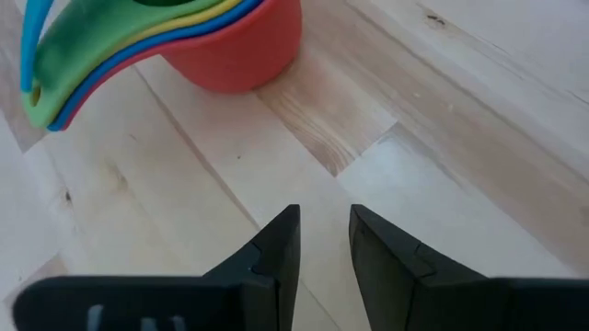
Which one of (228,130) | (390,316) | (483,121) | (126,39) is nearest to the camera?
(390,316)

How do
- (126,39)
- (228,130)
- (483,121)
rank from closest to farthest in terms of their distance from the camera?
(126,39) < (483,121) < (228,130)

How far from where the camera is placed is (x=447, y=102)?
148mm

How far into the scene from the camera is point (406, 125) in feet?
0.486

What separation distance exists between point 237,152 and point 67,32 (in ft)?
0.291

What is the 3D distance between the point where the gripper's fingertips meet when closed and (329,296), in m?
0.045

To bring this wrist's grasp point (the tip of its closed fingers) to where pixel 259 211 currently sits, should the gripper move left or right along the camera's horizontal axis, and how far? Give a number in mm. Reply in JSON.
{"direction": "left", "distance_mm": 29}

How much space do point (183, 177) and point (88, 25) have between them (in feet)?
0.262

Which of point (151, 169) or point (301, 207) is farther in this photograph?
point (151, 169)

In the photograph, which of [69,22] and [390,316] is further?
[69,22]

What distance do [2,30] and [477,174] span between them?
0.339 m

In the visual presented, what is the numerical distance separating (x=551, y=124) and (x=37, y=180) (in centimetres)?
28.1

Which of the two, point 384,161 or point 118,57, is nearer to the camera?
point 118,57

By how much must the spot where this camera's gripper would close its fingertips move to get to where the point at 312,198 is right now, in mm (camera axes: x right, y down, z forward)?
(-3, -4, 37)

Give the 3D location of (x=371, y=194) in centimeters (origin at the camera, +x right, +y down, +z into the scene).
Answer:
(3.5, 1.3, 14.1)

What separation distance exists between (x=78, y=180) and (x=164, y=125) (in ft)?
0.199

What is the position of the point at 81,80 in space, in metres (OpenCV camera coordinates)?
(-0.090, -0.037, 0.123)

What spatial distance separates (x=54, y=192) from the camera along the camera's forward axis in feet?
0.575

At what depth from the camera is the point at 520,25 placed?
0.153 meters

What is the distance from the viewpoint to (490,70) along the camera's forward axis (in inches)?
5.85

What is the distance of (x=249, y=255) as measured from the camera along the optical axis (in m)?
0.068

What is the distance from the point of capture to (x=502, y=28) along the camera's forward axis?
154 mm

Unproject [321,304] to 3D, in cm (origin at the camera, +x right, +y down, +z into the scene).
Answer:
(1.1, 6.1, 13.1)

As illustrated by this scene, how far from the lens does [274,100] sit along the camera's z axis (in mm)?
166

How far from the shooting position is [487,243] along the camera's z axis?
12.7 centimetres

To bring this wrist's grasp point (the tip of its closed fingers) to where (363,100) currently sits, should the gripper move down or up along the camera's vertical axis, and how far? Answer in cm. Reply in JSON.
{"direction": "up", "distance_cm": 5.4}

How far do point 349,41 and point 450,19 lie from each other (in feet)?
0.182
